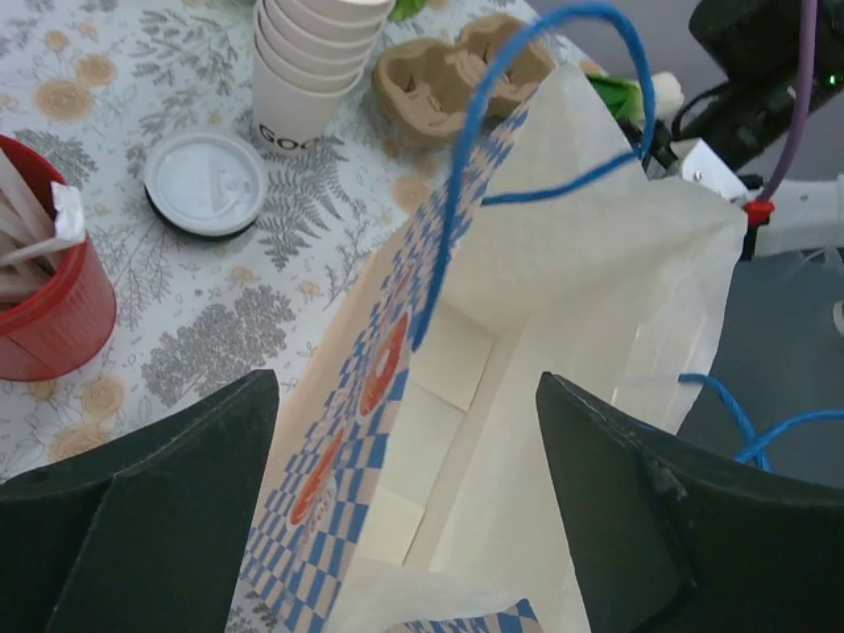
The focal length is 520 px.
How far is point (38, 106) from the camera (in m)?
0.417
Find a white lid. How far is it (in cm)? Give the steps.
Position in the image: (203, 172)
Edge pixels: (146, 161), (262, 200)
Span in the image = sqrt((262 - 146)**2 + (200 - 161)**2) = 122 px
Actual span ~ 9.2 cm
Distance from the camera = focal length * actual span / span in the image = 520 * 9.2 / 122 = 39.2 cm
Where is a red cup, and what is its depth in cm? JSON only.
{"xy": [57, 330], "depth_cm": 29.4}
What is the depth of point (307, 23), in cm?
33.5
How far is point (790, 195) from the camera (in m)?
0.492
